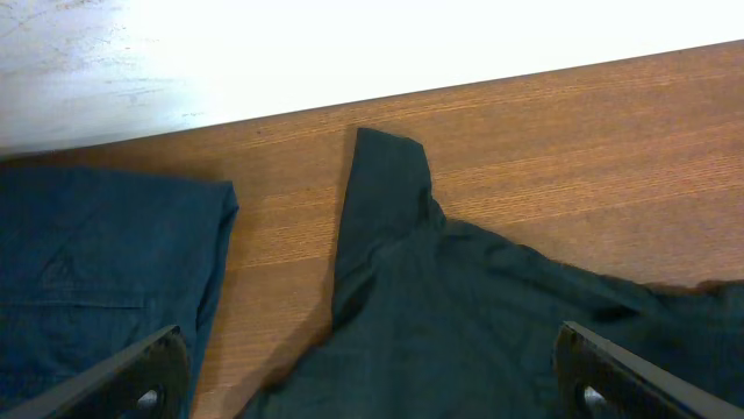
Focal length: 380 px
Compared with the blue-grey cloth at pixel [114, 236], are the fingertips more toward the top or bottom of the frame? Bottom.
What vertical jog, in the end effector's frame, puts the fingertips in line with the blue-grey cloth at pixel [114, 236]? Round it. Down 9 centimetres.
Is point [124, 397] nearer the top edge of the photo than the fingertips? No.
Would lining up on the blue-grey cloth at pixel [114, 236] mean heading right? No.
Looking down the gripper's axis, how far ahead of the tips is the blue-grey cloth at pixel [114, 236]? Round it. 20 centimetres.
